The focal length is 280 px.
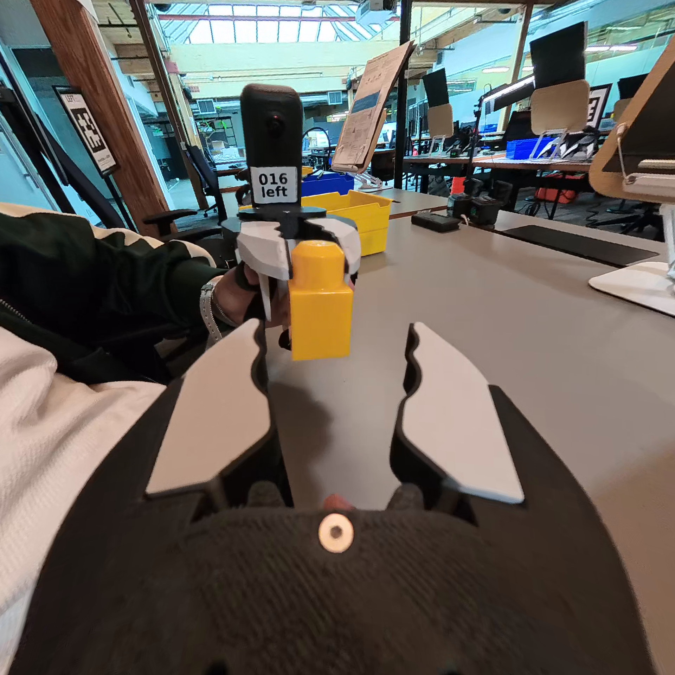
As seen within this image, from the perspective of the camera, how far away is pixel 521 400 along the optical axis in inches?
10.23

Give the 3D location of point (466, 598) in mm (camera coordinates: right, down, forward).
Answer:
(20, 40, 43)

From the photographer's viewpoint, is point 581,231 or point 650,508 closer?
point 650,508

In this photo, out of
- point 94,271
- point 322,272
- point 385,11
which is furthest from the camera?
point 385,11

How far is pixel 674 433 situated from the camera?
0.725 ft

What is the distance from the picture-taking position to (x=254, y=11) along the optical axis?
482.7 cm

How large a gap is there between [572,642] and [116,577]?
0.231ft

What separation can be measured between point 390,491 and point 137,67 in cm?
770.3

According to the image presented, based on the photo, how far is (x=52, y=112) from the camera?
4.27 meters

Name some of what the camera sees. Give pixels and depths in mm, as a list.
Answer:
- block [321, 314]: 145 mm

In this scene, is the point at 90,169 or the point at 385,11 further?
the point at 385,11

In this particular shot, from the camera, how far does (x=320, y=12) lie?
4918mm

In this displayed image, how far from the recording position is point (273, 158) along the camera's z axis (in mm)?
230

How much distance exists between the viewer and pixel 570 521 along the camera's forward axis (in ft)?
0.19

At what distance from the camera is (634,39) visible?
4689 mm

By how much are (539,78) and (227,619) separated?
242.0cm

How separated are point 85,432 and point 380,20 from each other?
7.11 metres

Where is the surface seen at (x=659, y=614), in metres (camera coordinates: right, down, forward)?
(0.162, 0.139, 0.143)
